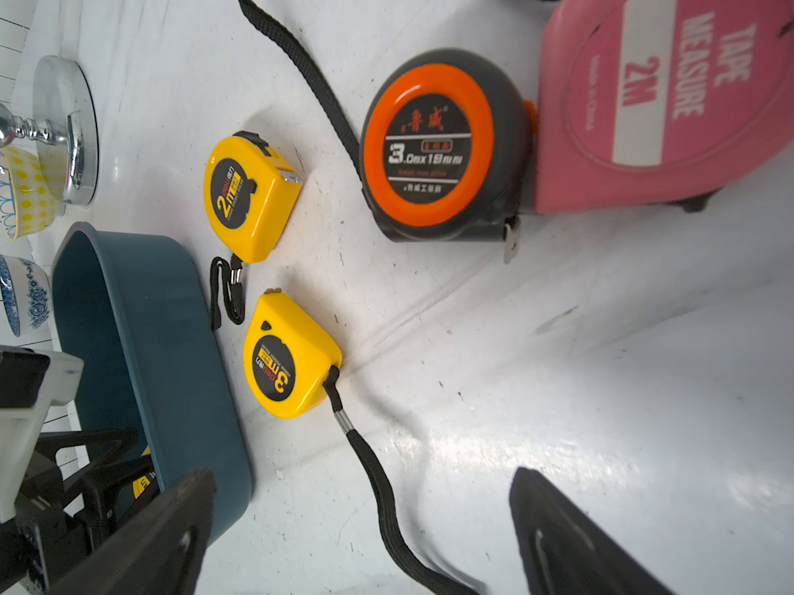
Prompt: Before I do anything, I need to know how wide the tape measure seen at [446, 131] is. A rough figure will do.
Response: 5 centimetres

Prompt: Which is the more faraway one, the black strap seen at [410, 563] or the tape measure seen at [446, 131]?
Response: The black strap

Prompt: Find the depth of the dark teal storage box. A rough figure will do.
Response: 21 centimetres

